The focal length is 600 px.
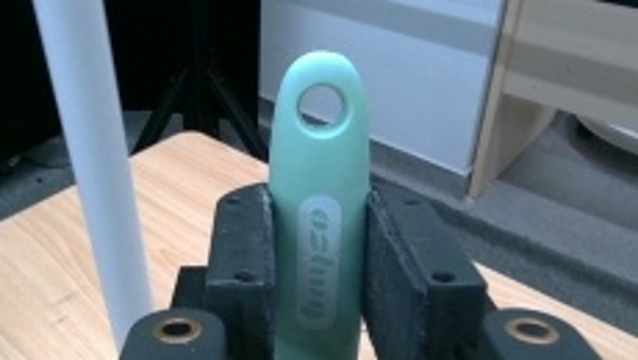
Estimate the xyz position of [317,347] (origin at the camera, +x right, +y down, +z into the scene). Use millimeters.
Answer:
(0, 33, 117)

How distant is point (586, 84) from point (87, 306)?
1.273 metres

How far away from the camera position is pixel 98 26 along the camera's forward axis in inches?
6.71

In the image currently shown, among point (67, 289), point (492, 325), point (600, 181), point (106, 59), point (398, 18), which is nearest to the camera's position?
point (492, 325)

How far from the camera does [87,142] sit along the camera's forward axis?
181 millimetres

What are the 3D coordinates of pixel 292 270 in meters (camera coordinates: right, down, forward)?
(-0.005, 0.016, 0.108)

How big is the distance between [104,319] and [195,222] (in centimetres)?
14.6

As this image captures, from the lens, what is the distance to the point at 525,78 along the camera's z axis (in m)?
1.504

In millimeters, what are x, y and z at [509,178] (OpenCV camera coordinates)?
(557, -2, 1839)

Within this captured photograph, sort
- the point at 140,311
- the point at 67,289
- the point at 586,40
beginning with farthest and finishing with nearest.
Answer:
the point at 586,40
the point at 67,289
the point at 140,311

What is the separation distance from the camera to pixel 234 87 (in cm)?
171.9

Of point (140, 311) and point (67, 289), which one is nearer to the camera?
point (140, 311)

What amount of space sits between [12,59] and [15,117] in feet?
0.560

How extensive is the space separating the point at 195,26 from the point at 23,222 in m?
1.052

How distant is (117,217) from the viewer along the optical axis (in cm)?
19.9

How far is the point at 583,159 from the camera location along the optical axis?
1943mm

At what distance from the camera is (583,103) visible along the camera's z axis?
1448 mm

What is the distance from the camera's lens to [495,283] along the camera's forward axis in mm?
546

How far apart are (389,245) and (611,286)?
155.4 cm

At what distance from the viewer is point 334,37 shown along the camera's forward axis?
169.6 centimetres

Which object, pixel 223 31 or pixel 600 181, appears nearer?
pixel 223 31

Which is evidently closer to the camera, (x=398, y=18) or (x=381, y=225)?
(x=381, y=225)

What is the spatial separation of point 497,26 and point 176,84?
2.764ft
